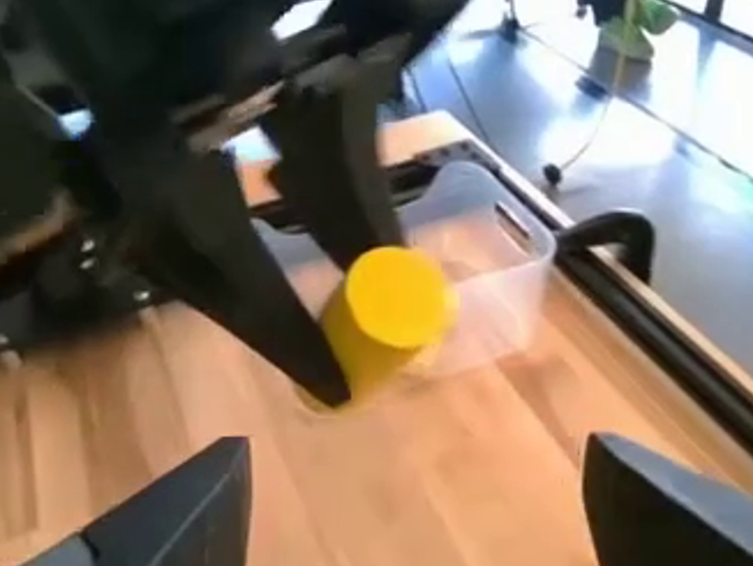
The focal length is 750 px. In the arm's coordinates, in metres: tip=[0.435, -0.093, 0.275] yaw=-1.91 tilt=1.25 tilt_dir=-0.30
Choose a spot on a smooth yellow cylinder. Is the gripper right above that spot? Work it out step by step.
Smooth yellow cylinder: at (389, 315)
Going straight down, the gripper lands: below the image
Offset right in the image ≈ -0.007 m
Offset up in the image ≈ 0.088 m
Image right, in the arm's axes = (cos(yaw), sin(yaw)) = (cos(-1.91), sin(-1.91)) = (-0.333, -0.943)
Image up, in the arm's axes = (-sin(yaw), cos(yaw)) = (0.943, -0.333)
Move = offset right × image right + offset up × image up = -0.007 × (-0.333, -0.943) + 0.088 × (0.943, -0.333) = (0.085, -0.023) m
New position = tip + move = (0.435, -0.093) + (0.085, -0.023) = (0.520, -0.116) m
Length of the move = √(0.085² + (-0.023)²) = 0.088 m
Lined up (within 0.02 m)? 0.088 ≥ 0.02, so no
